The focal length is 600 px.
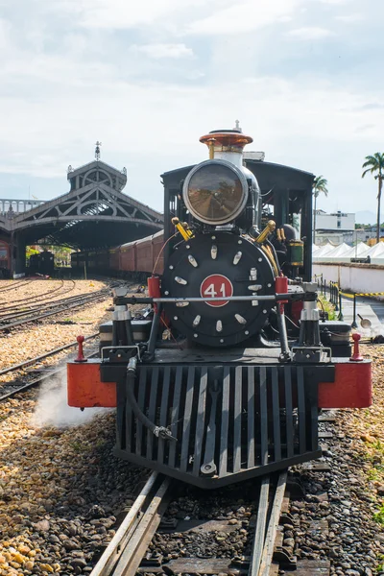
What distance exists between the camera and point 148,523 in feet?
12.7

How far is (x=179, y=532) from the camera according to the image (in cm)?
390

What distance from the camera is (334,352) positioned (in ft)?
19.9

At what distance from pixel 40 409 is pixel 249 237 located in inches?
138

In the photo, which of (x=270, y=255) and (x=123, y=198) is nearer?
(x=270, y=255)

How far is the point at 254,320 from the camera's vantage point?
535 centimetres

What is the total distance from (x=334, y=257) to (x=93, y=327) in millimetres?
29241

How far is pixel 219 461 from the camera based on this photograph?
4449 millimetres

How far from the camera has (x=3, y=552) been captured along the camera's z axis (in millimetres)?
3719

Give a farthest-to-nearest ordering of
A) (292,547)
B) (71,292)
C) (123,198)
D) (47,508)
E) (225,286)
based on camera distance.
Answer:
1. (123,198)
2. (71,292)
3. (225,286)
4. (47,508)
5. (292,547)

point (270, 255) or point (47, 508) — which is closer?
point (47, 508)

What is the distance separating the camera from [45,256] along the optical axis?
52.3 metres

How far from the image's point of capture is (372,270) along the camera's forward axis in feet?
79.2

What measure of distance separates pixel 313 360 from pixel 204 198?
1.71 meters

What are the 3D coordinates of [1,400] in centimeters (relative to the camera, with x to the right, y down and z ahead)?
(-240, 142, 759)

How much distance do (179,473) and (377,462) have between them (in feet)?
6.13

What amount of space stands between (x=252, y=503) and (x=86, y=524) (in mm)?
1178

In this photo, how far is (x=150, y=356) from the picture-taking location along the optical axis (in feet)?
17.1

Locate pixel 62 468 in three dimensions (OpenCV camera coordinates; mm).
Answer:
(-1135, 1582, 5301)

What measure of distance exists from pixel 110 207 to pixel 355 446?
33.9 meters

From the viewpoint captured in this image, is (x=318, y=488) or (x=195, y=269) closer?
(x=318, y=488)

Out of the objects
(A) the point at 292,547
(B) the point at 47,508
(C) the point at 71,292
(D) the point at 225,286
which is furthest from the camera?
(C) the point at 71,292

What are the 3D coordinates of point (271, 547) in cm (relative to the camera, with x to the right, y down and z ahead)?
(46, 150, 348)
